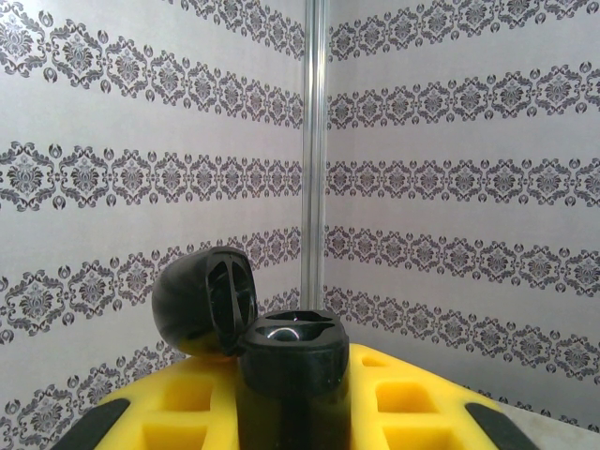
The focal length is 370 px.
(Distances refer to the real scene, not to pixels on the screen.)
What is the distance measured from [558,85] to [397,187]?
284mm

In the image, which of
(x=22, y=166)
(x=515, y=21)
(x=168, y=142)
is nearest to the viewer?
(x=22, y=166)

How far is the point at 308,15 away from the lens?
2.417ft

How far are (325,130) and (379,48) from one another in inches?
7.19

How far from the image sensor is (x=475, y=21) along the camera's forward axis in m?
0.590

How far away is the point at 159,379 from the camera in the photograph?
0.072 metres

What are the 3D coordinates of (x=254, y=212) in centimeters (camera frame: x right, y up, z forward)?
(-7.1, 2.8, 66.9)

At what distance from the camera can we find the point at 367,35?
27.39 inches

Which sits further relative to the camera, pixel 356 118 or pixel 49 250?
pixel 356 118

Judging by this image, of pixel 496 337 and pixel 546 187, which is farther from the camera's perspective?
pixel 496 337

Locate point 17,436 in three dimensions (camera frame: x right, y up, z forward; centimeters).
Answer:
(-29.3, -22.1, 38.7)

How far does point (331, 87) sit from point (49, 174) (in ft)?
1.787

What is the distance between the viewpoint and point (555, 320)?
0.570m

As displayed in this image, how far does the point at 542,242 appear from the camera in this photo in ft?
1.869

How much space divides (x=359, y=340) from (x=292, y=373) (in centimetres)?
75.9

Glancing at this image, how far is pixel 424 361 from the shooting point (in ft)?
2.295

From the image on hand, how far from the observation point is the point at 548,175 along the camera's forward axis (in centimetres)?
55.6
